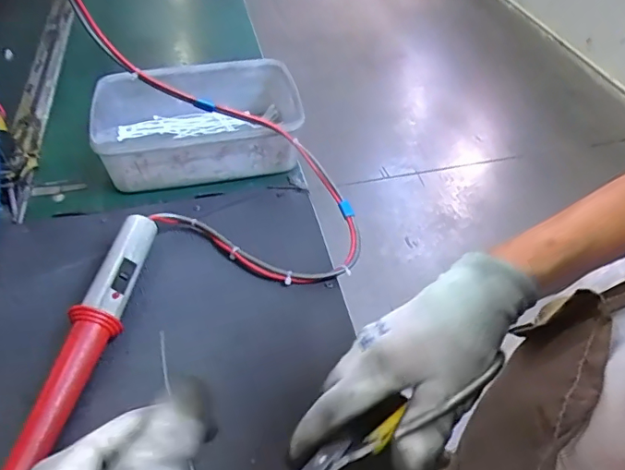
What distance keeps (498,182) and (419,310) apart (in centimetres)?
157.3

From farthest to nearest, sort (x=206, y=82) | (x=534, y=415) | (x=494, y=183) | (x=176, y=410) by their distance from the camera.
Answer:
1. (x=494, y=183)
2. (x=206, y=82)
3. (x=176, y=410)
4. (x=534, y=415)

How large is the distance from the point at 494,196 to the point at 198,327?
1.436 metres

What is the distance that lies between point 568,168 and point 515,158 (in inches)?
7.24

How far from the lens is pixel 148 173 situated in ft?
1.781

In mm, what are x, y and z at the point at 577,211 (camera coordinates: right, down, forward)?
(177, -15, 346)

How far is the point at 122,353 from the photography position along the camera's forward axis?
42.2 centimetres

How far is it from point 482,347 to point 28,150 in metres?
0.566

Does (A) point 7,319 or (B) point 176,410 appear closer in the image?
(B) point 176,410

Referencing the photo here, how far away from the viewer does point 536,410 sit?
7.32 inches

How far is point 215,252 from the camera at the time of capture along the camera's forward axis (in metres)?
0.498

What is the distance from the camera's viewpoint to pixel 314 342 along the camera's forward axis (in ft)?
1.415

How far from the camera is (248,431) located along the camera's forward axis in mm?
376

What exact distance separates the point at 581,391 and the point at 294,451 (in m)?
0.192

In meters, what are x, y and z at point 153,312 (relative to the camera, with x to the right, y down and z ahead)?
(-0.141, 0.069, 0.456)

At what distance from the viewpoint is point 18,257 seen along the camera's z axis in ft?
1.600

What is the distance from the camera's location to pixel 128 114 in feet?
2.125

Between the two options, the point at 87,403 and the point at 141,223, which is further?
the point at 141,223

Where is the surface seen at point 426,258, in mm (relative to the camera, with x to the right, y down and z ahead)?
(329, 67, 1492)

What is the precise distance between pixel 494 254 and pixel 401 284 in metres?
1.108

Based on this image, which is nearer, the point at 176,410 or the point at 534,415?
the point at 534,415

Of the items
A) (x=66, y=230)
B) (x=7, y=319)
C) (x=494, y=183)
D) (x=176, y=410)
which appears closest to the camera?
(x=176, y=410)

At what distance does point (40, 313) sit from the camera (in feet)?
1.503
